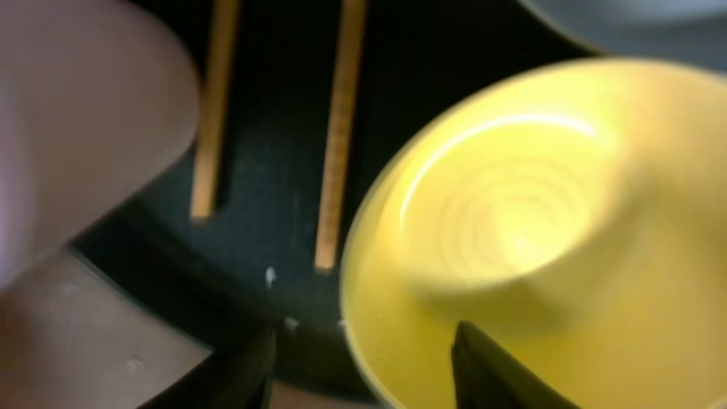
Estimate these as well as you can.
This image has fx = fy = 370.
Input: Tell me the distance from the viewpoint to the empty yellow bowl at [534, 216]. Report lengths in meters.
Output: Around 0.139 m
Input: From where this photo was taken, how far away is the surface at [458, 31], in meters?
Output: Around 0.123 m
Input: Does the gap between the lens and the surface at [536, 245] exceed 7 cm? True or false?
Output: True
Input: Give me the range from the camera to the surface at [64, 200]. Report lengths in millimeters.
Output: Around 83 mm
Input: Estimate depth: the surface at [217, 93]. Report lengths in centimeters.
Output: Around 13.6 cm
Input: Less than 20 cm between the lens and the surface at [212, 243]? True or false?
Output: True
